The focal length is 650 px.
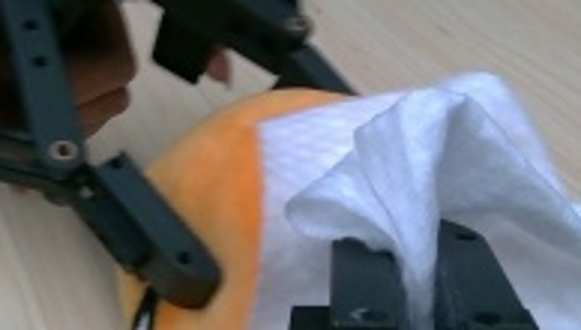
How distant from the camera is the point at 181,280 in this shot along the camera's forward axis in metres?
0.134

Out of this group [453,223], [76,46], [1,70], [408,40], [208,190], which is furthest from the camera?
[408,40]

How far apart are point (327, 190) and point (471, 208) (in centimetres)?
2.4

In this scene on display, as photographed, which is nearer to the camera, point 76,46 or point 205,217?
point 205,217

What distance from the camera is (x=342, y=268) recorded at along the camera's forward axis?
85mm

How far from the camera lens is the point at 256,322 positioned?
0.107 metres

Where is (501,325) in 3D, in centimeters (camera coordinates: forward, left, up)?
(6.9, -2.3, -1.8)

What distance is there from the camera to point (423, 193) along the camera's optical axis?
0.089 meters

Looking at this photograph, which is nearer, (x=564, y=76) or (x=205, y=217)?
(x=205, y=217)

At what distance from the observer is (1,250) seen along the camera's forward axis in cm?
26.7

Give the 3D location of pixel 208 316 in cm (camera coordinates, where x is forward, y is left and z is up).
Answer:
(13.2, 1.6, -3.1)

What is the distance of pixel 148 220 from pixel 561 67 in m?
0.298

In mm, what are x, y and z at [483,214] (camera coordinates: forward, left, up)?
(101, -31, -8)

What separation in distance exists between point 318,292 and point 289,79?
0.330 ft

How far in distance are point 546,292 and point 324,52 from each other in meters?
0.290

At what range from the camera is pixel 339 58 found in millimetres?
375

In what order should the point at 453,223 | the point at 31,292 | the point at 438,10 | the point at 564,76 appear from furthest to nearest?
the point at 438,10 → the point at 564,76 → the point at 31,292 → the point at 453,223

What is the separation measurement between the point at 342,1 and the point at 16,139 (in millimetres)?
304

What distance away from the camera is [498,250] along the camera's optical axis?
102mm

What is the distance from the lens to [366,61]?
0.373 m

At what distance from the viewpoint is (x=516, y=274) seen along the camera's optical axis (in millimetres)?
102

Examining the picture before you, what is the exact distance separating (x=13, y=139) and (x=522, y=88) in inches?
10.91
